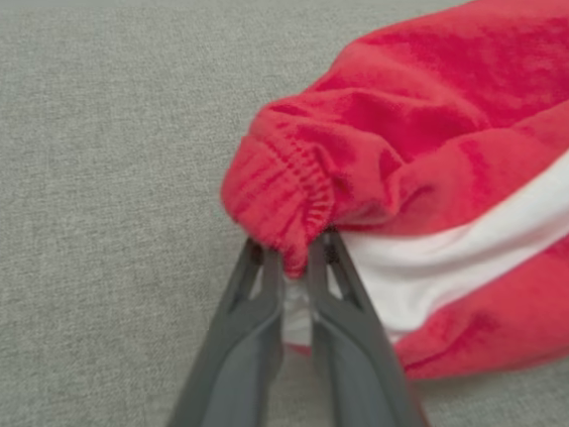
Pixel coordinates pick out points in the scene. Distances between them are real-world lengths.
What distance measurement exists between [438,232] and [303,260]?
0.037 meters

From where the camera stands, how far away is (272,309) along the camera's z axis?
7.9 cm

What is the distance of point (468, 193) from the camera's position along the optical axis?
113 millimetres

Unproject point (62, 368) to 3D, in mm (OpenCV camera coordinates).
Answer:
(-62, 43, 141)

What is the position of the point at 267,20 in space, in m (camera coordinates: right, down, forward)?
(-0.010, -0.112, 0.285)

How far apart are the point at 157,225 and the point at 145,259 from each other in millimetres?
15

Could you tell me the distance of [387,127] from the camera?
0.121 metres

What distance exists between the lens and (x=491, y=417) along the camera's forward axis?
0.143 metres

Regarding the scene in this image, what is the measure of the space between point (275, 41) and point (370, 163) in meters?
0.188

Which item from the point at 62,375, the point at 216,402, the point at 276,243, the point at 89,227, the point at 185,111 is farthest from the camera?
the point at 185,111

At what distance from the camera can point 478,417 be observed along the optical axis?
14.3 centimetres

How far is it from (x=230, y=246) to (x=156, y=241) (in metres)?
0.025

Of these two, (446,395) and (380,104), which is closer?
(380,104)

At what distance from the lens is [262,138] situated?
0.100 m

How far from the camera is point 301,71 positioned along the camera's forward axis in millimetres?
245

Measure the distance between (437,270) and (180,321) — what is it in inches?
3.21

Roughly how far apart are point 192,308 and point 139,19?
0.192 metres

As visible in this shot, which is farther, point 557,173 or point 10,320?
point 10,320

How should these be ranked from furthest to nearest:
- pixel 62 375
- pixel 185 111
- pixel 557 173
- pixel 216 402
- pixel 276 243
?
pixel 185 111
pixel 62 375
pixel 557 173
pixel 276 243
pixel 216 402

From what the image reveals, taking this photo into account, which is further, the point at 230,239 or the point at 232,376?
the point at 230,239

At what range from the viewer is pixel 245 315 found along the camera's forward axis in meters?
0.078

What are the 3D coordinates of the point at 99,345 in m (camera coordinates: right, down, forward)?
(-0.053, 0.038, 0.145)

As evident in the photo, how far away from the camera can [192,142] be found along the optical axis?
0.203 m
